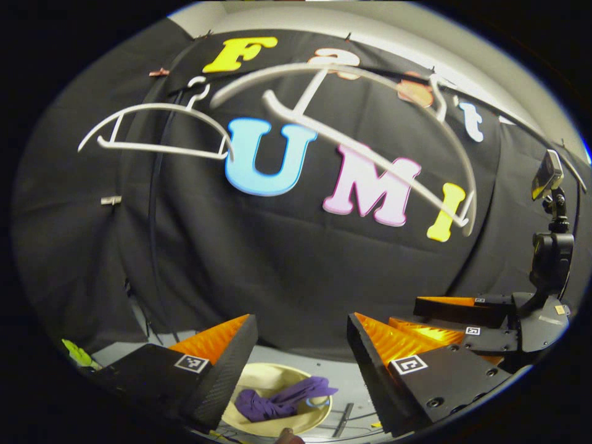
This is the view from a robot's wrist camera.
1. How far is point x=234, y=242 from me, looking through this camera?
0.675 meters
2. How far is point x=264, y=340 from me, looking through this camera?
0.819 meters
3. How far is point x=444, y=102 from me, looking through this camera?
0.555 meters
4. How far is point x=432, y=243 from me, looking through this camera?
0.648 meters
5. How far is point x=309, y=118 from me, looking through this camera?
0.625 meters
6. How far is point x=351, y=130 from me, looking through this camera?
0.633 meters
